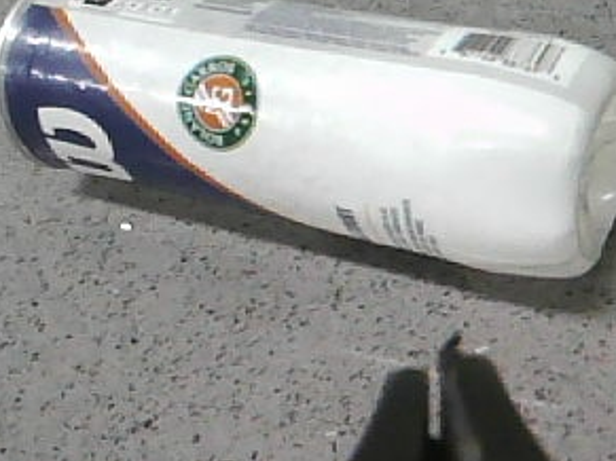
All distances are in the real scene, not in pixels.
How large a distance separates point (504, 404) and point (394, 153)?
193 millimetres

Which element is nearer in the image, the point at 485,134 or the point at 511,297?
the point at 485,134

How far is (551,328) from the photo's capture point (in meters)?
0.313

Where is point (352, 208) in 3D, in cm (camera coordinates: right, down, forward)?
(1.3, -0.6, 30.6)

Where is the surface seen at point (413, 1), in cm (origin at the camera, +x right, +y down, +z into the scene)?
(4.5, -9.9, 44.4)

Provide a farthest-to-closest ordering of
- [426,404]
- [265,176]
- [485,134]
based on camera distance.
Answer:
[265,176] → [485,134] → [426,404]

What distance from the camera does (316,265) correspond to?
0.352m

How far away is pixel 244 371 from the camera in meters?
0.330

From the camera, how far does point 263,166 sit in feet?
1.035

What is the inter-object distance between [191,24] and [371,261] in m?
0.097

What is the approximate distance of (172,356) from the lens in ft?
1.120

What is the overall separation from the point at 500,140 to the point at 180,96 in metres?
0.105

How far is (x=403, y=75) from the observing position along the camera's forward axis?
294 millimetres

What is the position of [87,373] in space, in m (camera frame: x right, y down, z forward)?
(-0.069, 0.045, 0.345)

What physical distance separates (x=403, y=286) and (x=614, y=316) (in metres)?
0.068

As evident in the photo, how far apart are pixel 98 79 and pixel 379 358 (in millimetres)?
127

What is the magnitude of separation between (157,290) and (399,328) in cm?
8.7

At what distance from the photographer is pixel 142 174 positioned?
1.146 ft

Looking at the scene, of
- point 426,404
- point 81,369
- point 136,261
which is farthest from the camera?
point 136,261

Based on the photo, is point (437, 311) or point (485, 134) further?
point (437, 311)

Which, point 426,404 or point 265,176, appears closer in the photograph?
point 426,404

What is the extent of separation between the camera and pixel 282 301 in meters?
0.345

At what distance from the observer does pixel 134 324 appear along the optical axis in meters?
0.354
